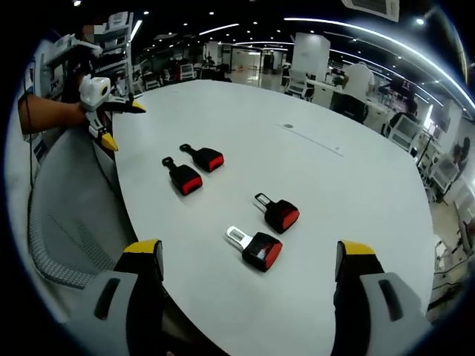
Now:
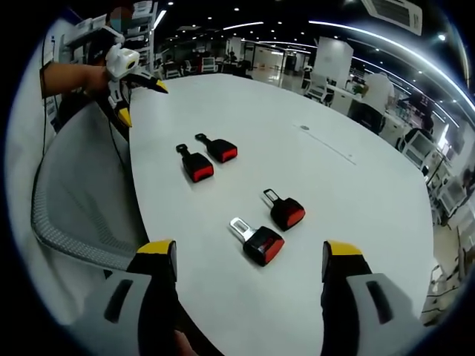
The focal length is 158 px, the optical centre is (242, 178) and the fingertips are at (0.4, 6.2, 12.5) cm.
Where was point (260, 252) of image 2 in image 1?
[260, 258]
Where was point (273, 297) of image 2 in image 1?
[279, 300]
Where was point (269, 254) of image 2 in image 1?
[269, 259]
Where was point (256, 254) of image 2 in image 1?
[256, 261]
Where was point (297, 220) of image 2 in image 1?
[293, 221]
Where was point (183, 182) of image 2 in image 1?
[173, 196]
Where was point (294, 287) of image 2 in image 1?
[299, 288]
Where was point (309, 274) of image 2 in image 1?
[312, 273]
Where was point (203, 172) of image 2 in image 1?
[192, 184]
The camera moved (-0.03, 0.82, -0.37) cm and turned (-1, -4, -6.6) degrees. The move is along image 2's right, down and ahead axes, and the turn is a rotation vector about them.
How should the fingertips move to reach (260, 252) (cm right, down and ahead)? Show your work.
Same point in image 1: (260, 258)
Lens distortion: small
With the camera's turn undone = (260, 258) rotated by (1, 4, 6.6) degrees = (262, 257)
Shift in y = 257 - 252 = 5 px, too small to triangulate
Depth by eye ≈ 20.8 cm
Right of the camera ≈ 2.6 cm
Down from the camera ≈ 10.6 cm
From the fingertips = (right, down, depth) - fingertips = (2.6, 10.6, 20.8) - (0.4, 6.2, 12.5) = (2.2, 4.4, 8.3) cm
If I closed now, would that point be between the fingertips? no
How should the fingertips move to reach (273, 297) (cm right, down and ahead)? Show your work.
Same point in image 1: (279, 300)
Lens distortion: too large to triangulate
Depth by eye ≈ 17.9 cm
Right of the camera ≈ 4.6 cm
Down from the camera ≈ 17.3 cm
From the fingertips = (right, down, depth) - fingertips = (4.6, 17.3, 17.9) - (0.4, 6.2, 12.5) = (4.2, 11.1, 5.4) cm
If I closed now, would that point be between the fingertips? no
